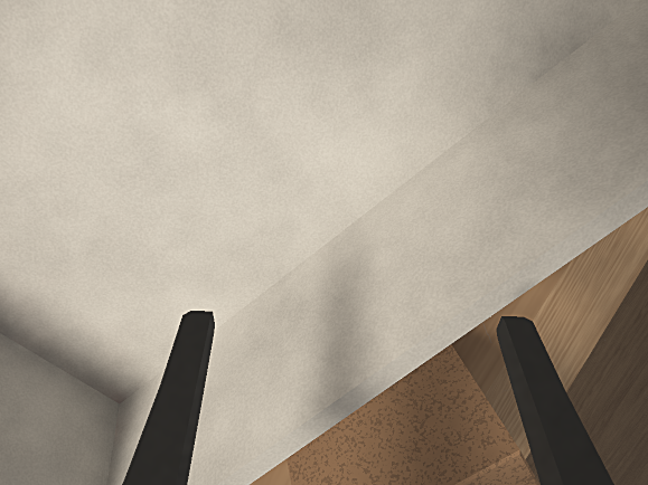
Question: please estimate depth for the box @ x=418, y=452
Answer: About 17.3 cm.

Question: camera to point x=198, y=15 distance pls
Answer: The depth is 14.2 cm.

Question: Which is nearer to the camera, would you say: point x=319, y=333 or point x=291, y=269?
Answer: point x=319, y=333

